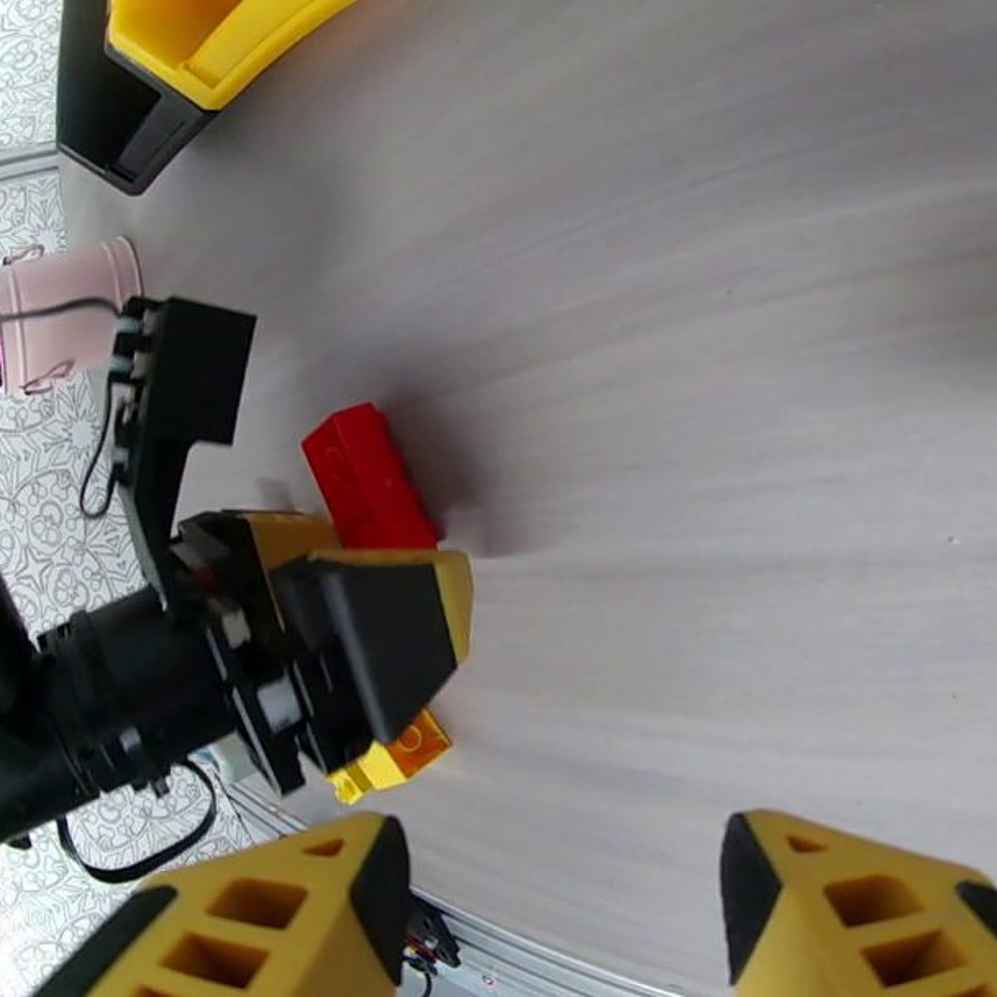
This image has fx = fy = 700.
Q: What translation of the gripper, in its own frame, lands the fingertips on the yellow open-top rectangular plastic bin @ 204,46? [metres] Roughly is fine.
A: 0.15 m left, 0.16 m up and 0.19 m forward from the fingertips.
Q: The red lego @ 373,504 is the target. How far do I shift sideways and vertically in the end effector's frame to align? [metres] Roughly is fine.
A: The alignment correction needed for the red lego @ 373,504 in the gripper frame is 0.08 m left and 0.03 m down.
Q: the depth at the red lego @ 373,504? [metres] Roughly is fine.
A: The depth is 0.25 m.
